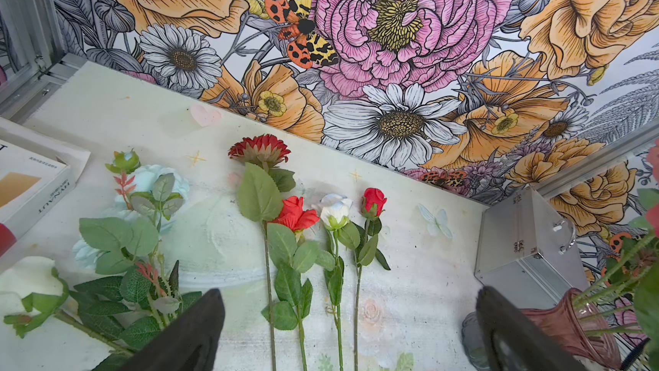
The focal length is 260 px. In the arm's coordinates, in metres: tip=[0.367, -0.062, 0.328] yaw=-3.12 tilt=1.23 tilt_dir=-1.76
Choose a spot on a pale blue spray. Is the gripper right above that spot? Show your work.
Pale blue spray: pixel (149, 183)
Where the gripper would land: (215, 365)
Offset right in the image ≈ -0.138 m
Offset up in the image ≈ 0.165 m
Image right, in the arm's axes = (cos(yaw), sin(yaw)) = (cos(-3.12), sin(-3.12)) = (-1.000, -0.022)
Image up, in the arm's axes = (-sin(yaw), cos(yaw)) = (0.022, -1.000)
Move = offset right · image right + offset up · image up = -0.138 · (-1.000, -0.022) + 0.165 · (0.022, -1.000) = (0.142, -0.162) m
New position = tip + move = (0.367, -0.062) + (0.142, -0.162) = (0.509, -0.224) m
Length of the move = √(0.142² + (-0.162)²) = 0.215 m
Lined up (within 0.02 m)? 0.215 ≥ 0.02, so no
